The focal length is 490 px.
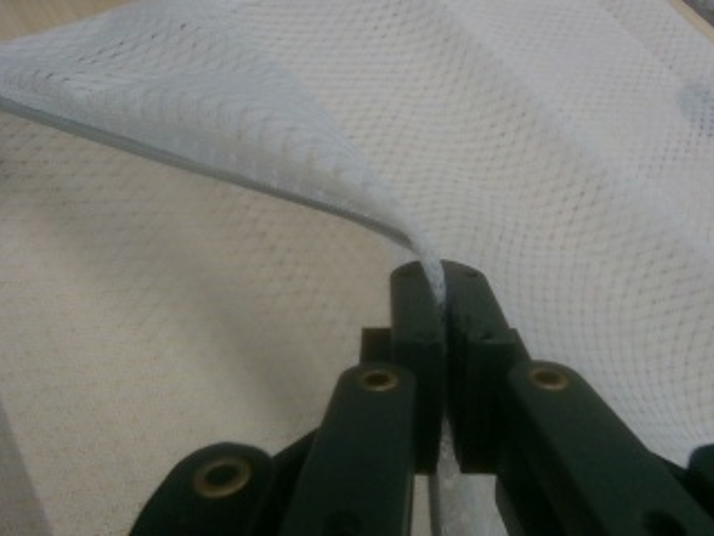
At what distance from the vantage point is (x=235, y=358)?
0.17 metres

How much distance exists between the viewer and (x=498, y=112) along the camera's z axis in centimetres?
24.5

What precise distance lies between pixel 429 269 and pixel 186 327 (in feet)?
0.34

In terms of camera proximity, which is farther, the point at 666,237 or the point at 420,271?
the point at 666,237

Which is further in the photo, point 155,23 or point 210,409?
point 155,23

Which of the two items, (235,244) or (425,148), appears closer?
(235,244)

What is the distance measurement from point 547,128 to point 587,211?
5.1 cm

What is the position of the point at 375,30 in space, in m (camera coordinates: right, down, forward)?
(0.010, -0.127, 0.257)

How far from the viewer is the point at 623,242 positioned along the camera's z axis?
217 millimetres

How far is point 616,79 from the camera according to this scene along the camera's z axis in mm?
273

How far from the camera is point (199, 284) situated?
0.589ft

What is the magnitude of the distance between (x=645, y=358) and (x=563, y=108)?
0.14 metres

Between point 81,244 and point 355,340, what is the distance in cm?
10.4

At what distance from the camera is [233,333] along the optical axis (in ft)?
0.57

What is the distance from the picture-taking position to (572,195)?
22.7cm

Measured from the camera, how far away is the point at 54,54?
19.7 centimetres

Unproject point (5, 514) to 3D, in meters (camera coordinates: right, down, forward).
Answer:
(-0.098, 0.069, 0.142)

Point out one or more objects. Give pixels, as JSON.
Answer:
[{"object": "mesh", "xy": [605, 224]}]
